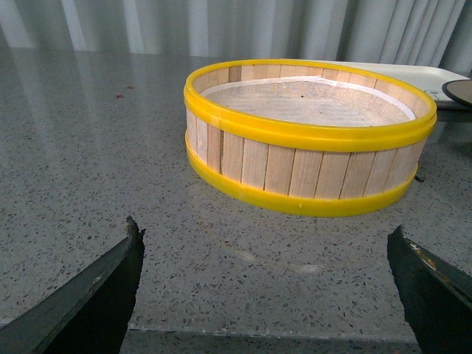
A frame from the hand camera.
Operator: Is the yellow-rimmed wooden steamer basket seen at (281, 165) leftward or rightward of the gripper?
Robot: Right!
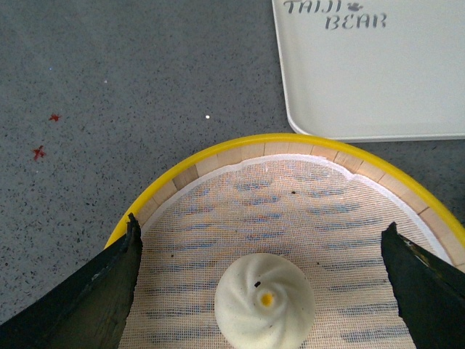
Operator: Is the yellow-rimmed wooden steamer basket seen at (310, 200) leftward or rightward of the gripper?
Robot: Right!
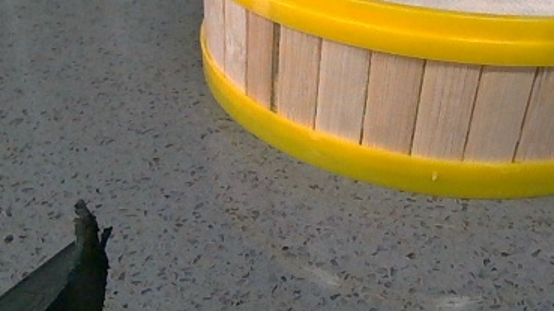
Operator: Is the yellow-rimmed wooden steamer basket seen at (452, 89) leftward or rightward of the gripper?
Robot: Right!
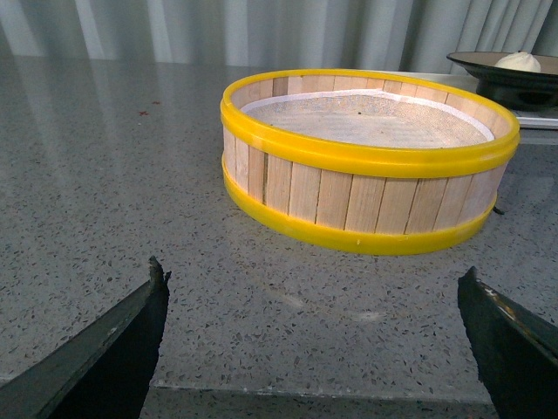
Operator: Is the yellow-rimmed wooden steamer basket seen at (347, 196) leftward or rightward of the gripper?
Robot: Right!
